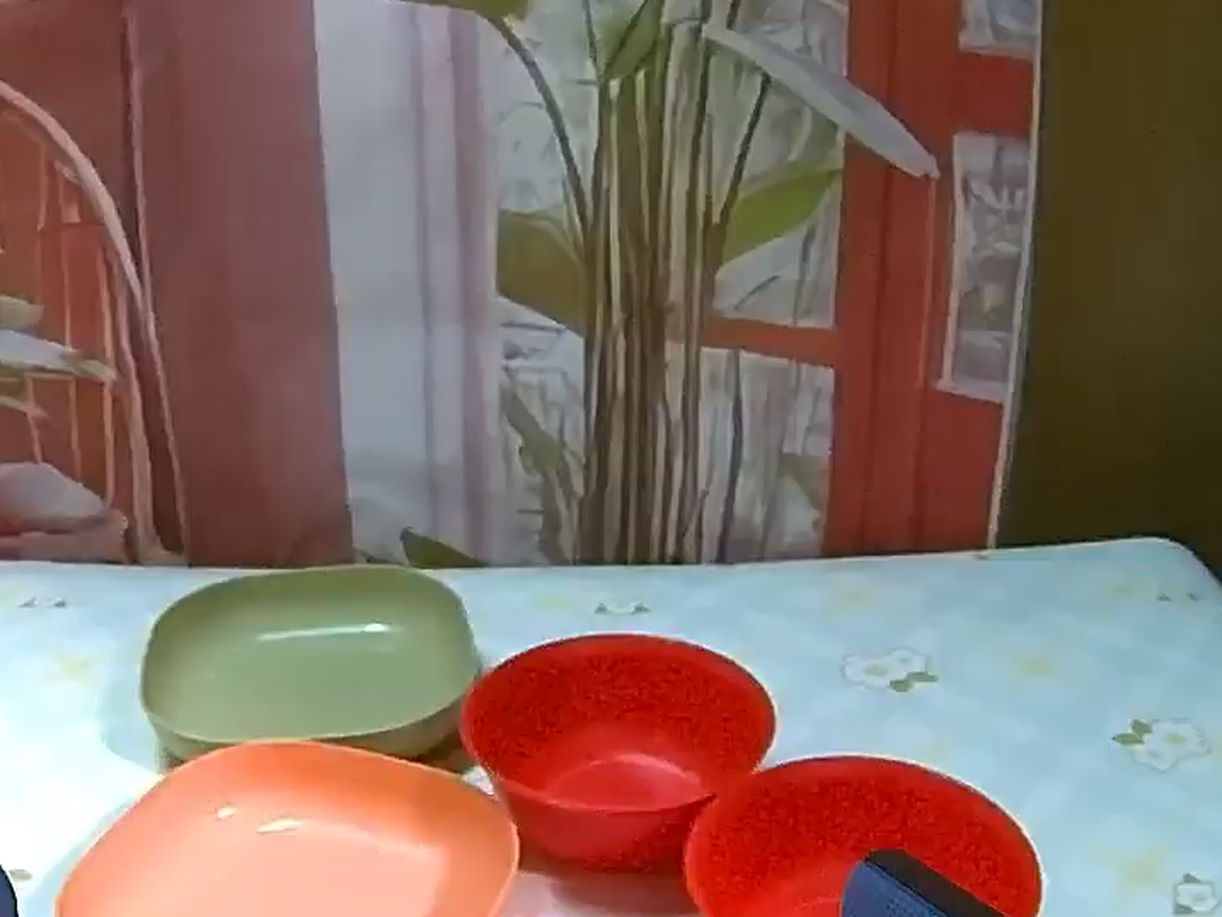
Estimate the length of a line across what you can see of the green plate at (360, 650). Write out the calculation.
True size ~ 15.3 cm
Edges: (142, 663), (477, 660)
Apparent size = sqrt((477 - 142)**2 + (663 - 660)**2) = 335 px
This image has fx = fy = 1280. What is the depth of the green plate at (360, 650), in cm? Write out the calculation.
Depth = focal length * true size / apparent size = 1280 * 15.3 / 335 = 58.5 cm
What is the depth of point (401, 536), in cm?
78.2
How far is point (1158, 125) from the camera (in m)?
0.613
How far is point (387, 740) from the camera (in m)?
0.504
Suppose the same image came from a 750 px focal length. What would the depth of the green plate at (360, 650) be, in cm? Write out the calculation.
Depth = focal length * true size / apparent size = 750 * 15.3 / 335 = 34.3 cm
